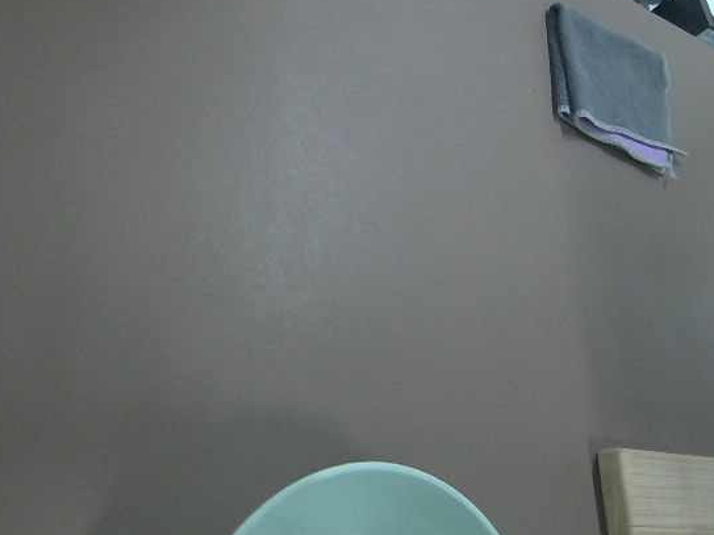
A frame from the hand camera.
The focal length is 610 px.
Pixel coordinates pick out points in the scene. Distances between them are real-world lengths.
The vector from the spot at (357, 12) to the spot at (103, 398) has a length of 11.2 inches.
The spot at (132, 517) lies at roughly 9.1 inches from the camera.
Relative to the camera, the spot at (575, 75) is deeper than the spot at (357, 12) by 2.6 inches.
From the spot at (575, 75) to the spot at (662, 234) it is 5.4 inches.
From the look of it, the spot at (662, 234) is 18.1 inches from the camera.
